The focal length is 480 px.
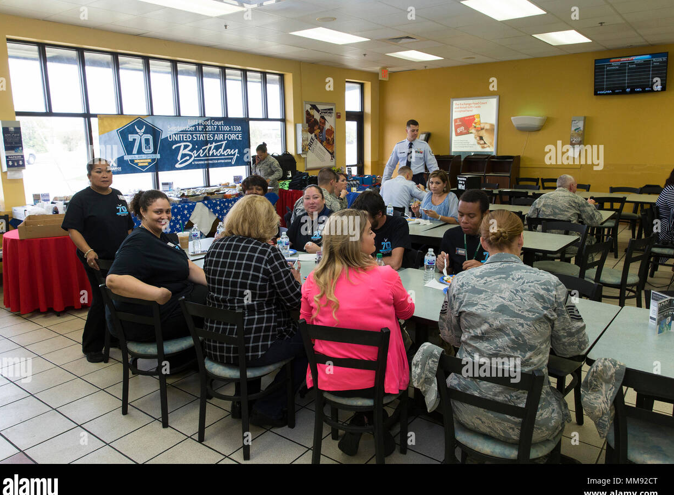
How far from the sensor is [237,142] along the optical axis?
9.22 meters

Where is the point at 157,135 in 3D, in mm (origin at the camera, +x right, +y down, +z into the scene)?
(-2983, -1862, 7890)

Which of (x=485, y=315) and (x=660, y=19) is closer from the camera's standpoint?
(x=485, y=315)

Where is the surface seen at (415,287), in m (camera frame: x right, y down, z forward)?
(0.50, 0.25, 3.05)

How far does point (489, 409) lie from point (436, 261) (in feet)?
5.55

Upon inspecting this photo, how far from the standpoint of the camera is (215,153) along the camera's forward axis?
886 cm

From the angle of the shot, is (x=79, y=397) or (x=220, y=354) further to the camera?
(x=79, y=397)

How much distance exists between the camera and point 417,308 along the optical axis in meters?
2.65

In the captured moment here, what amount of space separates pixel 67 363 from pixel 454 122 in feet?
33.4

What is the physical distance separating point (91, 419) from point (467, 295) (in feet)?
8.29

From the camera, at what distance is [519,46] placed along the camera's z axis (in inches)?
355

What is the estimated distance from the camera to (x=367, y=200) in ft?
11.5

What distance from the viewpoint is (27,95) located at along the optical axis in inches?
254

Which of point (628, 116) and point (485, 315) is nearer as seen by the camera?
point (485, 315)

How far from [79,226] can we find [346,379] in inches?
112

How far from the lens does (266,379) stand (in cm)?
363

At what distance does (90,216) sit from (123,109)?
428 centimetres

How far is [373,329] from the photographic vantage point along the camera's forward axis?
2267mm

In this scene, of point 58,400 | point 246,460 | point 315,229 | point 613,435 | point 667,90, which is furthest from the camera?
point 667,90

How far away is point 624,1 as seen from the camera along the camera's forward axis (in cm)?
607

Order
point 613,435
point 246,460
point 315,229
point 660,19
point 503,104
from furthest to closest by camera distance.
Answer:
1. point 503,104
2. point 660,19
3. point 315,229
4. point 246,460
5. point 613,435

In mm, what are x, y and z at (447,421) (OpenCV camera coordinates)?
(458, 720, 1972)

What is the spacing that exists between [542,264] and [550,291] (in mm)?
3008
